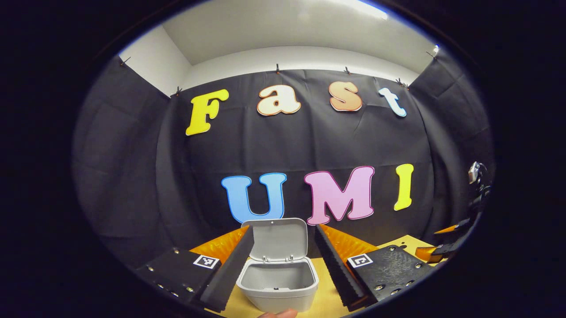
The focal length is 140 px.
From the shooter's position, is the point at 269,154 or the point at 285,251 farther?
the point at 269,154

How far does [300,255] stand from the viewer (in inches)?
14.14

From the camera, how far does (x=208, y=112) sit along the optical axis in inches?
29.23

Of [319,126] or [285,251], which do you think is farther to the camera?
[319,126]

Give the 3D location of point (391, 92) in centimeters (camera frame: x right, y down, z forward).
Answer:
(75.0, -53.8, 63.5)

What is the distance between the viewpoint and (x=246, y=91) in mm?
768

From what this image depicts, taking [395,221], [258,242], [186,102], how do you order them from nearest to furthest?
[258,242]
[395,221]
[186,102]

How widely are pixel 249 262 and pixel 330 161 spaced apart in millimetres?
595

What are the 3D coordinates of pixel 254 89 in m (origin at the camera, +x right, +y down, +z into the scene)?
(-0.179, -0.509, 0.774)

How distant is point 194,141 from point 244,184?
0.425 metres

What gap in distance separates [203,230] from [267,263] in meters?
0.576

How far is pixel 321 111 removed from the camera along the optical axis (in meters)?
0.698

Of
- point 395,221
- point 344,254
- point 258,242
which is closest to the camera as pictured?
point 344,254

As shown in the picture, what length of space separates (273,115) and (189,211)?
0.820 metres

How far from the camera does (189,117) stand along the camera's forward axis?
747 mm

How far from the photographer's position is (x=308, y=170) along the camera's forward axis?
0.669 metres

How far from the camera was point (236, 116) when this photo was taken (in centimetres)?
73.6

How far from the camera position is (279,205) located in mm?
657

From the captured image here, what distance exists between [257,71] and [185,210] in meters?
1.175

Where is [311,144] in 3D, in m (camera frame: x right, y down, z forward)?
(0.141, -0.093, 0.685)

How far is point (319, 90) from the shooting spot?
2.355 feet

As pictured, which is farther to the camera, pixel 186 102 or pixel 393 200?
pixel 186 102

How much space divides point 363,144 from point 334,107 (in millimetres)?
275
